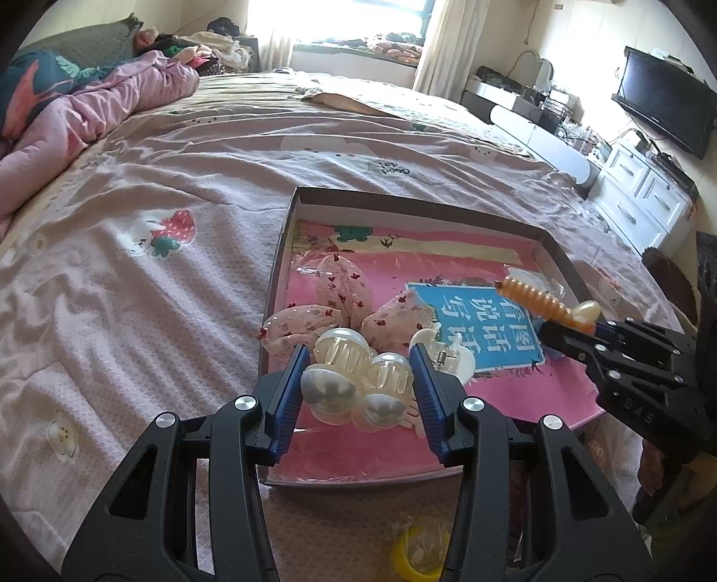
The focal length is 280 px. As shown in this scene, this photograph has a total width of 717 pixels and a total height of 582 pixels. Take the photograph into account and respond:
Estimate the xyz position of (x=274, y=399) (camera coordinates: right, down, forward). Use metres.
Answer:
(-0.026, 0.036, 0.079)

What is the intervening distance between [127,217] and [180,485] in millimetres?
294

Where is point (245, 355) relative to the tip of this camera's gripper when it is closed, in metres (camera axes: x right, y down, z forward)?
(-0.069, 0.008, 0.026)

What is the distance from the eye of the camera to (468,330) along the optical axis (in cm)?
20.2

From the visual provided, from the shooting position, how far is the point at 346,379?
9.4cm

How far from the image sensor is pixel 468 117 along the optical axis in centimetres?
104.3

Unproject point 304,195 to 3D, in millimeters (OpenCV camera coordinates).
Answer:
(-48, -82, 239)

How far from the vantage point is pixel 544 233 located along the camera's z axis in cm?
28.6

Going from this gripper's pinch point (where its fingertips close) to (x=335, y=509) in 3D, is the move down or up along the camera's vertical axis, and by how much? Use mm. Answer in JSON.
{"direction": "down", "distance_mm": 78}

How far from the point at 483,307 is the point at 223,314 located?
0.674ft

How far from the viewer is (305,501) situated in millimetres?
104

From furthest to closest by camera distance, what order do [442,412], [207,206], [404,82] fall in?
[404,82], [207,206], [442,412]

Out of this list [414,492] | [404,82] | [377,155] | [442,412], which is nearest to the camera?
[442,412]

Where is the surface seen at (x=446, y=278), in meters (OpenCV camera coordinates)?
(0.080, -0.007, 0.241)

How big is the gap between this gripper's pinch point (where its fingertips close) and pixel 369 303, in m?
0.05

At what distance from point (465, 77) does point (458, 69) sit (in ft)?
0.40

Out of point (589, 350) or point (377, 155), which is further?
point (377, 155)

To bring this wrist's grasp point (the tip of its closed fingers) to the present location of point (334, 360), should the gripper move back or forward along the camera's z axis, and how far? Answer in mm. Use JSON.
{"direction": "back", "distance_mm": 32}

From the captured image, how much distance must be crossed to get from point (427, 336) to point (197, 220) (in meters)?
0.23

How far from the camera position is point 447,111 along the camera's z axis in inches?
39.47

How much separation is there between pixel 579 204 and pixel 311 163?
669 mm

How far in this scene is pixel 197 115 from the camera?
41.8 centimetres

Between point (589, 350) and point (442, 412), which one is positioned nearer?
point (442, 412)

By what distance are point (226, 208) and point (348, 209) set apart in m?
0.12

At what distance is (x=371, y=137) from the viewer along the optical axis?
465 millimetres

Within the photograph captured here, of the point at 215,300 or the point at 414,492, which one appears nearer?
the point at 414,492

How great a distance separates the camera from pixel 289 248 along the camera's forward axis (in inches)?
8.25
